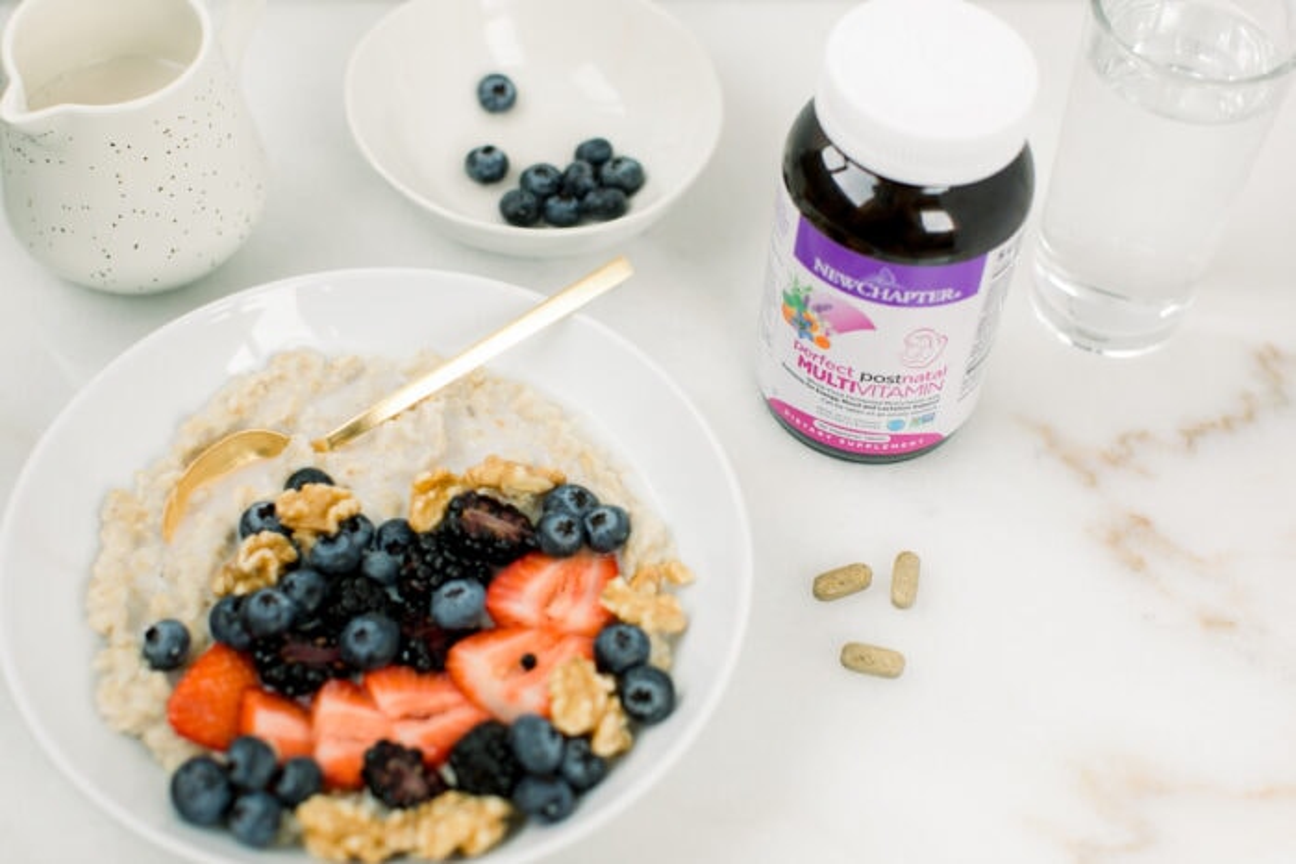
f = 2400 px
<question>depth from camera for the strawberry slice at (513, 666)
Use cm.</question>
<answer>The z-distance from the camera to the strawberry slice at (513, 666) is 63.0 centimetres.</answer>
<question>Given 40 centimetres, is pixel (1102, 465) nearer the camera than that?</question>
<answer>no</answer>
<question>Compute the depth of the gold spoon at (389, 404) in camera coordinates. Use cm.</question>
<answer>The distance from the camera to the gold spoon at (389, 404) is 69.5 centimetres.</answer>
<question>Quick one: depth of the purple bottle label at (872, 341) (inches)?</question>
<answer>Measured from the camera, the purple bottle label at (872, 341) is 26.2 inches away.</answer>
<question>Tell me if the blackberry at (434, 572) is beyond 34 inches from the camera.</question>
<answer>no</answer>
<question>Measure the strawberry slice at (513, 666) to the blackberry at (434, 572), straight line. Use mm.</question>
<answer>The blackberry at (434, 572) lies at a distance from the strawberry slice at (513, 666) of about 36 millimetres.</answer>
